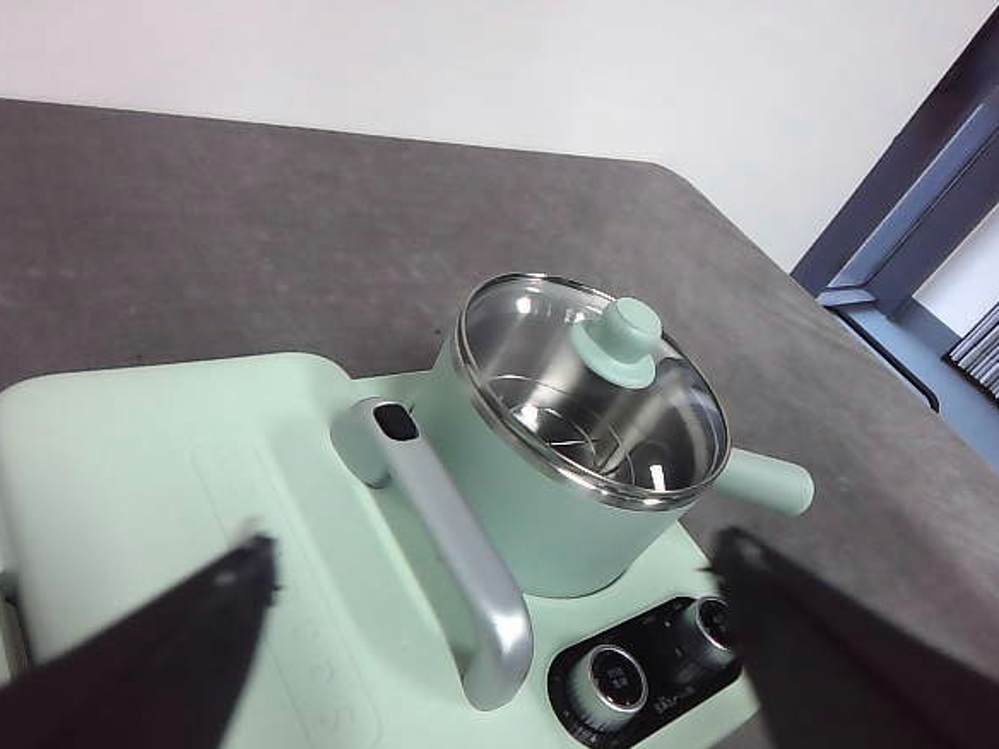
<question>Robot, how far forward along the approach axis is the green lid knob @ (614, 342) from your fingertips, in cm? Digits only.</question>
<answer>25.0</answer>
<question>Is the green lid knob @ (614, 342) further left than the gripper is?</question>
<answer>No.</answer>
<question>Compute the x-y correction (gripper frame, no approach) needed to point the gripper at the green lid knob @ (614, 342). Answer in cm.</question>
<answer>right: 5.6; down: 4.8</answer>
